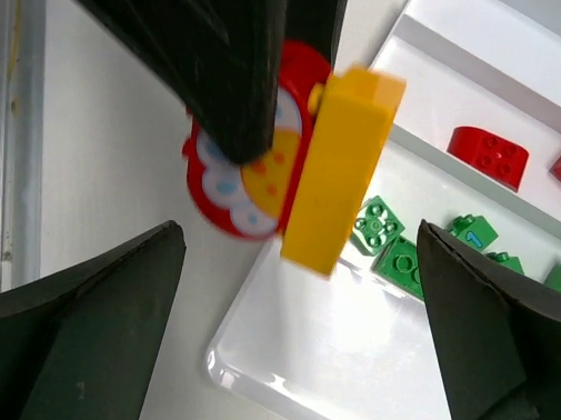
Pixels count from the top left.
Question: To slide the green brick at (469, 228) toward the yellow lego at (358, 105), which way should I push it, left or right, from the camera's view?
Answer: left

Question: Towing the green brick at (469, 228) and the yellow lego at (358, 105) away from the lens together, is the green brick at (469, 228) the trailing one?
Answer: no

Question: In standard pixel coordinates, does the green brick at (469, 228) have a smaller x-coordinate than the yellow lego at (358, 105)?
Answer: no

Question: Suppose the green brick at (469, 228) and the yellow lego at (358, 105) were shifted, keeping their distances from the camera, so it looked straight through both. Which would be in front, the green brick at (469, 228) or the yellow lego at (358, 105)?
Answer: the yellow lego

